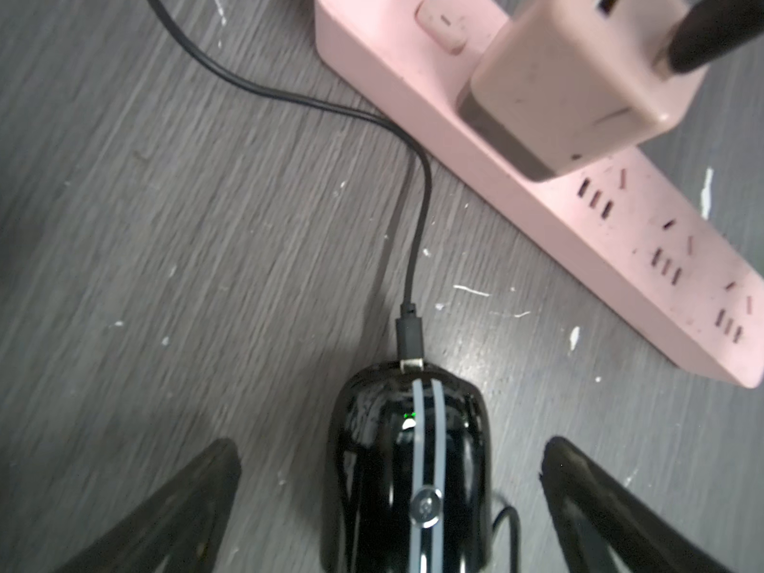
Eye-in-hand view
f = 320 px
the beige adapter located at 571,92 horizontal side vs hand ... Right.
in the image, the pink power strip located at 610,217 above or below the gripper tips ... Above.
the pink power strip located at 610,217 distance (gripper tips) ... 11.4 centimeters.
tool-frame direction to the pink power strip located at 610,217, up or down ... Up.
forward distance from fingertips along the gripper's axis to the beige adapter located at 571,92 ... 2.5 centimeters.
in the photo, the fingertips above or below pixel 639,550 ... Above.
